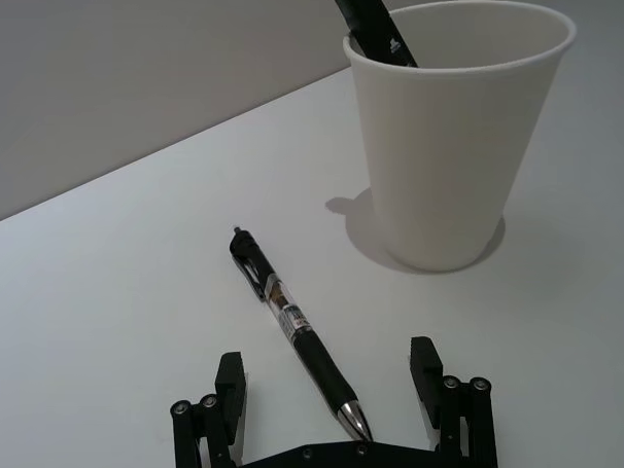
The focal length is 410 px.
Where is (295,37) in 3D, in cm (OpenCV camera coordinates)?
(-1.6, -19.1, 38.8)

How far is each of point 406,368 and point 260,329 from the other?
0.268 feet

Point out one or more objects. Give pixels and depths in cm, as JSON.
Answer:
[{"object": "counter", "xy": [104, 324], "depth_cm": 23.6}, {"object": "pen", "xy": [297, 334], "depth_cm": 21.1}]

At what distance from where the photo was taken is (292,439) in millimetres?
187

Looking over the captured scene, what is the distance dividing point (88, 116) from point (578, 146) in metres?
0.381

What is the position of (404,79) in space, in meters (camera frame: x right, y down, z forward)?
(0.035, -0.058, 0.152)

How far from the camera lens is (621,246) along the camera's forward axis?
241 millimetres

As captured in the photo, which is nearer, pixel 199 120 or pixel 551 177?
pixel 551 177

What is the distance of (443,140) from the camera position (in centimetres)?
16.8

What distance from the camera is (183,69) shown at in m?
0.334

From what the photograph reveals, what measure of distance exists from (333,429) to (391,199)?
0.116m

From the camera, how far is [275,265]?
0.261 meters

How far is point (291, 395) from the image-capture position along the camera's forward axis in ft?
0.660

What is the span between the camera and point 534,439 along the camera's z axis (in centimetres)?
17.4

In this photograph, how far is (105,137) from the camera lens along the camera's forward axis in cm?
32.5

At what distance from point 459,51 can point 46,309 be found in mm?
279

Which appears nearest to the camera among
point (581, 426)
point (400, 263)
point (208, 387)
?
point (581, 426)
